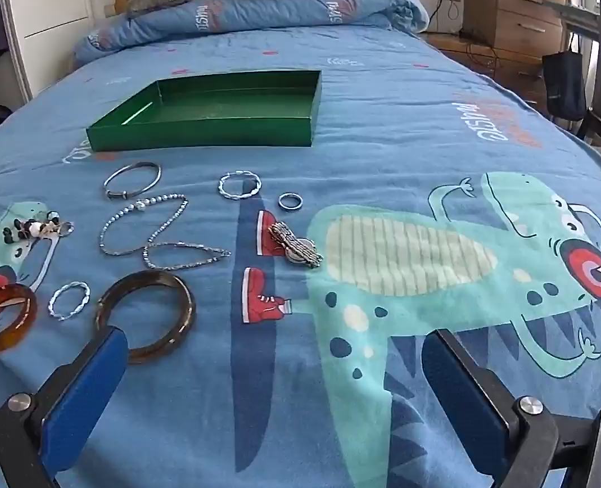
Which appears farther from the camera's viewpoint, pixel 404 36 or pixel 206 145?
pixel 404 36

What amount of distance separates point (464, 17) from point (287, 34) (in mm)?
1262

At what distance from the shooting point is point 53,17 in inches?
46.34

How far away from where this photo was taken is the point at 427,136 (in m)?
0.395

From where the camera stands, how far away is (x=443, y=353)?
0.093 m

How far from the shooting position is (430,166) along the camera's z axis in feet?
1.116

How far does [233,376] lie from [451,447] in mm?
129

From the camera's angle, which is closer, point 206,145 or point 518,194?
point 518,194

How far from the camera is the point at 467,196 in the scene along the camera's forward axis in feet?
0.984

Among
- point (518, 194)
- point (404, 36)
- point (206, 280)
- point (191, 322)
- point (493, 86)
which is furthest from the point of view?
point (404, 36)

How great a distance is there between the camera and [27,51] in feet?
3.482

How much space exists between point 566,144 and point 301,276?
18.91 inches

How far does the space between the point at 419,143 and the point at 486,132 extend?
0.123 meters

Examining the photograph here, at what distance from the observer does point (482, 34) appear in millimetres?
1429

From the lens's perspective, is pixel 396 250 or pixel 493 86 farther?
pixel 493 86

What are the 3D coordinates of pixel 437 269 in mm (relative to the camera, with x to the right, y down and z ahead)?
(101, 19, 242)

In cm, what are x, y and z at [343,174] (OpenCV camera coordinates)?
(4.2, -6.7, 33.0)

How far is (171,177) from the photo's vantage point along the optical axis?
34.0 cm

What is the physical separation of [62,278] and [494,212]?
39.1cm

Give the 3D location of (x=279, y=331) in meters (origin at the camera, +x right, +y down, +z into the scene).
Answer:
(-0.013, 0.055, 0.210)

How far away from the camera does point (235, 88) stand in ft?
1.768

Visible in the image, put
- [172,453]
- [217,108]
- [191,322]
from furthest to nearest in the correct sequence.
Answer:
[217,108], [191,322], [172,453]

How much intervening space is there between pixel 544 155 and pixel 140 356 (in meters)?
0.495
